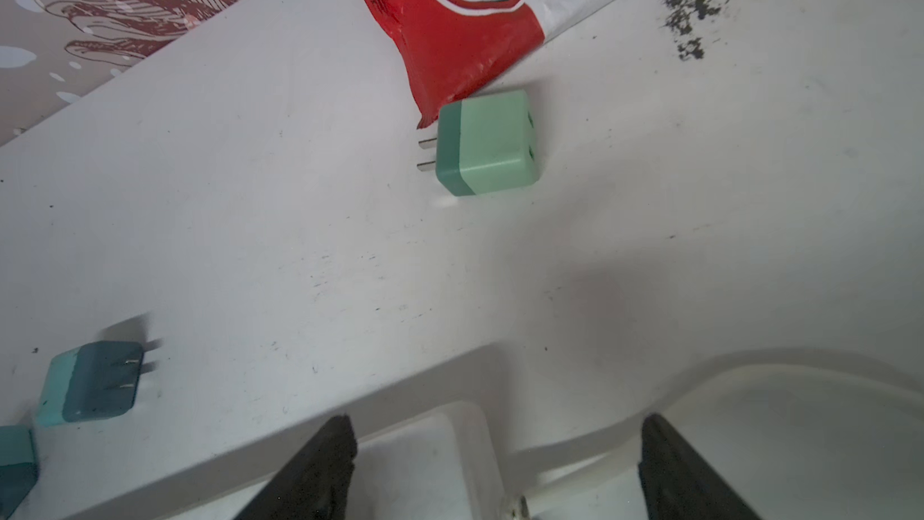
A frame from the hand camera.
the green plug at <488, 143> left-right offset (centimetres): left 0.2
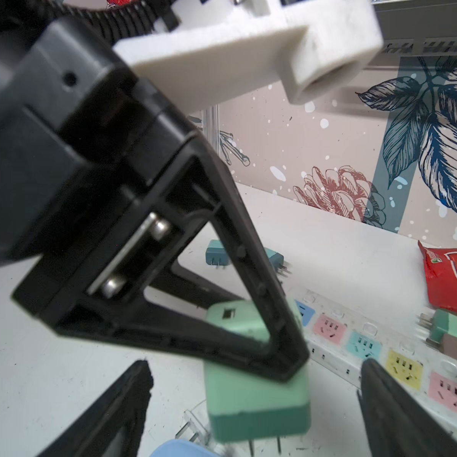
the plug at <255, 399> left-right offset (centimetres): right 0.1
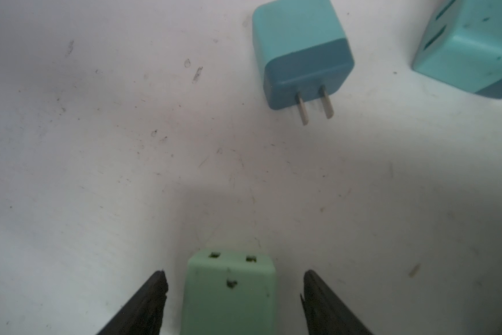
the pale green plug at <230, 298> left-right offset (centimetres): left 0.1
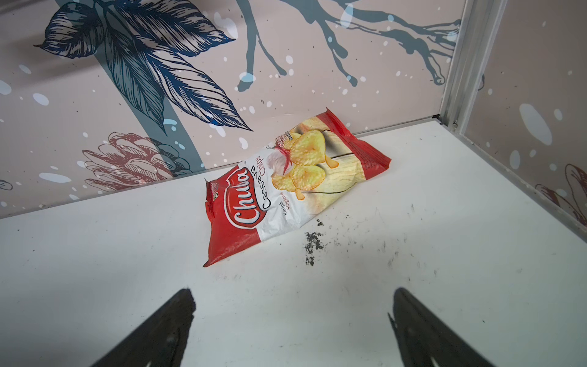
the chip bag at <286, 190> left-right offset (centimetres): left 0.6
